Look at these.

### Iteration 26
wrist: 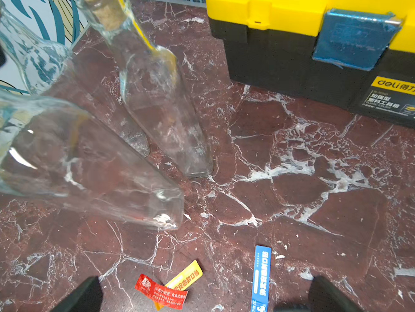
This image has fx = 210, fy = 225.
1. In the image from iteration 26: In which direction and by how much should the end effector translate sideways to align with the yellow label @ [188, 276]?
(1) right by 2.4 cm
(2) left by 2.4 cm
(2) left by 2.4 cm

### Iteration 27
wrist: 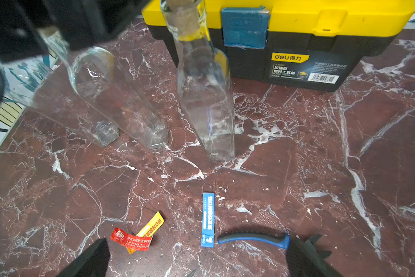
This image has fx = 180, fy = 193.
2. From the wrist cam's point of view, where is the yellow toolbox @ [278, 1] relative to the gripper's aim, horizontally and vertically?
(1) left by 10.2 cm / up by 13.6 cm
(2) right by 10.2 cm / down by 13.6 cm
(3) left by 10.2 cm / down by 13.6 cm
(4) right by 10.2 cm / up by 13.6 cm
(4) right by 10.2 cm / up by 13.6 cm
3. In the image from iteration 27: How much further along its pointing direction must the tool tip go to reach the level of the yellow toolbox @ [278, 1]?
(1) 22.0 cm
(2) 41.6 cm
(1) 22.0 cm
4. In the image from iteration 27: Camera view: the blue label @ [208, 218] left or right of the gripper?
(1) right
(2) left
(1) right
